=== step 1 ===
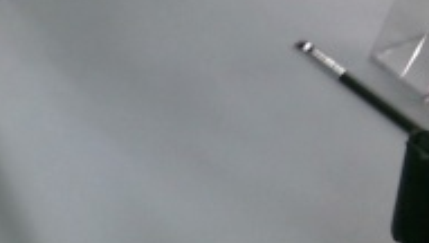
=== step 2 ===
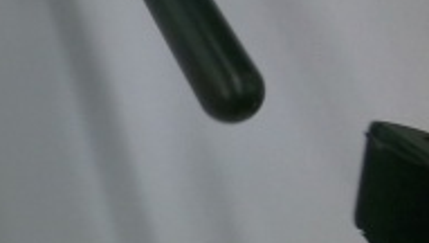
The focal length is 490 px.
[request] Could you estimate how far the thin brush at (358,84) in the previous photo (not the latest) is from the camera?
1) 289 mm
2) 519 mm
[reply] 1
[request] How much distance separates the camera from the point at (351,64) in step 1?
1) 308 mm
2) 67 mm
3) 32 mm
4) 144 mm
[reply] 1
